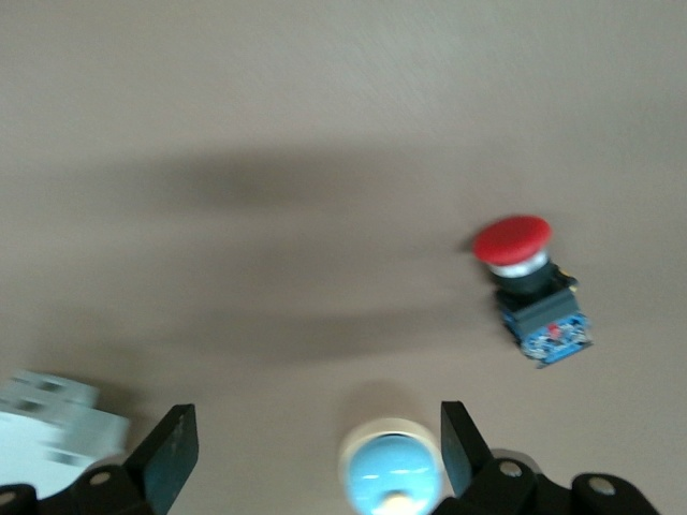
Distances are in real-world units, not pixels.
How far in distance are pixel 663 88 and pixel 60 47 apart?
29.4 centimetres

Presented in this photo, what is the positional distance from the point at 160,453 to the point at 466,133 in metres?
0.190

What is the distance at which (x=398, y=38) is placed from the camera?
0.642 ft

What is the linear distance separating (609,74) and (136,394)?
31.9cm

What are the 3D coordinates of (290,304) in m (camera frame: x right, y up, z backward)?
(-0.032, -0.026, -0.240)

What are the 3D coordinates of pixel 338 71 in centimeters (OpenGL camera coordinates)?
(-0.4, 9.1, -20.0)

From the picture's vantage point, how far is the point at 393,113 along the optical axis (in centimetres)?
20.7

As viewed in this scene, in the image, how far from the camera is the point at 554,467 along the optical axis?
0.929ft

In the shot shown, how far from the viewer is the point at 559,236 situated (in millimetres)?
229

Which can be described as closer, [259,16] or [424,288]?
[259,16]

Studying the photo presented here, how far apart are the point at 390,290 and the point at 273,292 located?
0.219 feet

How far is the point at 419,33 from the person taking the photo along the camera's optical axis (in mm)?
195

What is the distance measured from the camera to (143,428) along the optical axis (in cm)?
26.6

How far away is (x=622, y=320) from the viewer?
9.73 inches

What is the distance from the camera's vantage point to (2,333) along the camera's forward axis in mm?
242

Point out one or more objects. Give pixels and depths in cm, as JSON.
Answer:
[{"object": "red push button", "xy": [531, 285], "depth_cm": 21.0}, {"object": "blue bell", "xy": [393, 472], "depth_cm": 24.1}]

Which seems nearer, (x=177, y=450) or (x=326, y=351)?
(x=177, y=450)

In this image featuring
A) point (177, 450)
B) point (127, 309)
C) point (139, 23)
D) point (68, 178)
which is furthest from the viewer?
point (127, 309)
